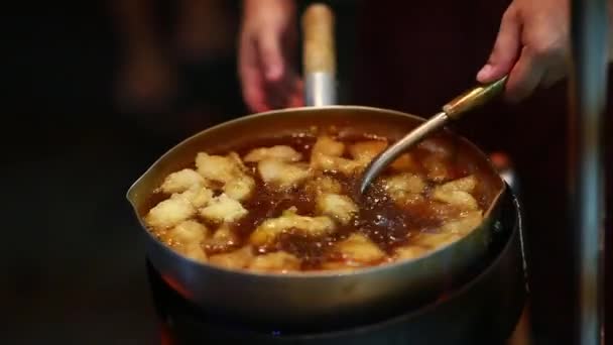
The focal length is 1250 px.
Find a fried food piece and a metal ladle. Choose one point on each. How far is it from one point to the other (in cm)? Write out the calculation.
Fried food piece: pixel (292, 225), depth ≈ 115.0 cm
Metal ladle: pixel (433, 126), depth ≈ 118.1 cm
Gap in the image plane ≈ 16.1 cm
Depth gap = 118.1 - 115.0 = 3.1 cm
Straight-line distance = √(gap in the image plane² + depth gap²) = √(16.1² + 3.1²) = 16.4 cm
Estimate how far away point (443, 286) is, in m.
1.056
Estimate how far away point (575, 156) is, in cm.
88.3
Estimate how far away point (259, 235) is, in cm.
114.6
